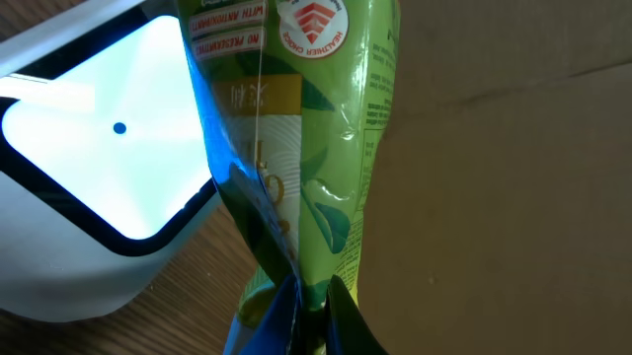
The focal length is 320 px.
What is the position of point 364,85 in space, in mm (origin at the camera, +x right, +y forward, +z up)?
(13, 78, 22)

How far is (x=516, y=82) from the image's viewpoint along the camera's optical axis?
0.610ft

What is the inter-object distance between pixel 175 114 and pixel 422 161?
179 mm

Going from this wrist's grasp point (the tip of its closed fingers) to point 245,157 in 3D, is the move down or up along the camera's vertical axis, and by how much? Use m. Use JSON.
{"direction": "up", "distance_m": 0.039}

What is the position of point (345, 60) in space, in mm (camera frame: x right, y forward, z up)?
(7, 74, 27)

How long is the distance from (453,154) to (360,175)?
172 mm

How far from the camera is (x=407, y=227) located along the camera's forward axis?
0.295 meters

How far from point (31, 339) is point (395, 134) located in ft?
0.755

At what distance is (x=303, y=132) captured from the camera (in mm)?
75

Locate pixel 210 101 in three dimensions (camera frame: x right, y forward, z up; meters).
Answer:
(-0.026, 0.081, 0.019)

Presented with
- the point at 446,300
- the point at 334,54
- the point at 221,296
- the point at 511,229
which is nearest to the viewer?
the point at 334,54

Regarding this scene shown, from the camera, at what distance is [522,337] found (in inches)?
14.23

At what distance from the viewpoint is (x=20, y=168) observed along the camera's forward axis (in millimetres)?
96

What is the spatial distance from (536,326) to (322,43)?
0.406 meters

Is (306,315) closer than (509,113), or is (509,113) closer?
(306,315)

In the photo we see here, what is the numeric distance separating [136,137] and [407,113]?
167 mm

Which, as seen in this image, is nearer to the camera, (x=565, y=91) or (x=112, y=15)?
(x=112, y=15)

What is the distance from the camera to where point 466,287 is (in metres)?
0.329

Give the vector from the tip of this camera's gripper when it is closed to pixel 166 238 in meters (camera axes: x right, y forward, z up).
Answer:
(-0.059, 0.034, 0.010)

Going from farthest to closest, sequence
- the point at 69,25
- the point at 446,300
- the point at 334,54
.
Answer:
the point at 446,300, the point at 69,25, the point at 334,54

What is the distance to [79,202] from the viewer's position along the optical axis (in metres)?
0.107

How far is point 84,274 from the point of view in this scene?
0.113m

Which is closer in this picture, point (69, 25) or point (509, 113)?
point (69, 25)

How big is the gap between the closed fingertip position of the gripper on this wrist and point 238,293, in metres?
0.169

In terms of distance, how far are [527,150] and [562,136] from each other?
2.0 centimetres

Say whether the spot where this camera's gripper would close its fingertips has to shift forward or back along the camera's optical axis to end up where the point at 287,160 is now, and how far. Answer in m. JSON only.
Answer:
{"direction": "back", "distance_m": 0.019}

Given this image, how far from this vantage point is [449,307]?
36.4 cm
